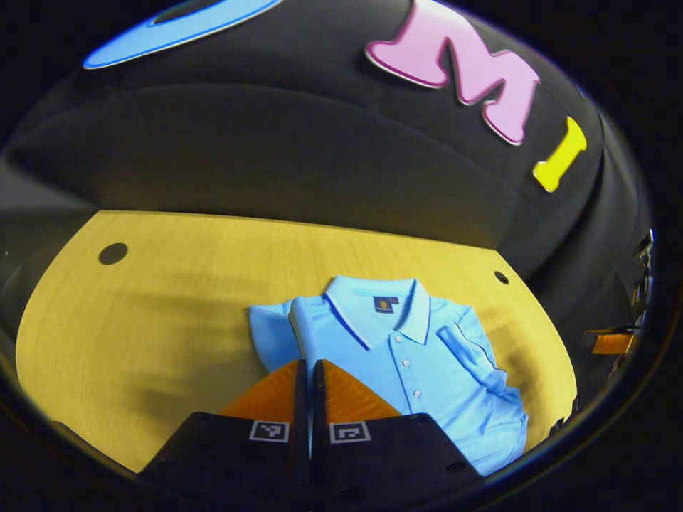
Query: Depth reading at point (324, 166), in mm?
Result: 290 mm
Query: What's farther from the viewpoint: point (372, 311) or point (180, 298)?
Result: point (372, 311)
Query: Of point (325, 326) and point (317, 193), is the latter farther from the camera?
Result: yes
